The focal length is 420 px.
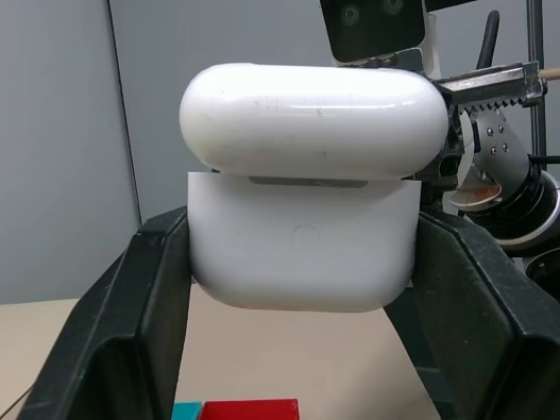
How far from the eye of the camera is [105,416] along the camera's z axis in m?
0.06

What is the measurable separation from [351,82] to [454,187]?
0.11 metres

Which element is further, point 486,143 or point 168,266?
point 486,143

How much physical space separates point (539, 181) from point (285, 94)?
0.28 meters

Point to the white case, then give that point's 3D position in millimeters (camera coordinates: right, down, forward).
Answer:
(303, 199), at (5, -2, 88)

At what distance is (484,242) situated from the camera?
7.6 cm

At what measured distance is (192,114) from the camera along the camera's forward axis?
0.242 feet

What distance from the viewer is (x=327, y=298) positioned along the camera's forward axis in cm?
8.9

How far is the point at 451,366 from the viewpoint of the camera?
0.08 metres

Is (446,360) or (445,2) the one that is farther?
(445,2)

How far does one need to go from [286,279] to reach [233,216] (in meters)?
0.02

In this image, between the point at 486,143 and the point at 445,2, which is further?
the point at 486,143

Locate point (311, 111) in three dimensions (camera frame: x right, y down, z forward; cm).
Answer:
(0.6, -1.7, 7.3)

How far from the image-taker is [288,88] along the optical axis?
7.3 cm

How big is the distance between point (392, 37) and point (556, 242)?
0.22 m

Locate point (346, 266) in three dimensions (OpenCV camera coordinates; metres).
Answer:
(0.014, 0.012, 0.088)

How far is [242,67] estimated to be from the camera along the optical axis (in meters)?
0.07

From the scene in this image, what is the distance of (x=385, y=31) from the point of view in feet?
0.59
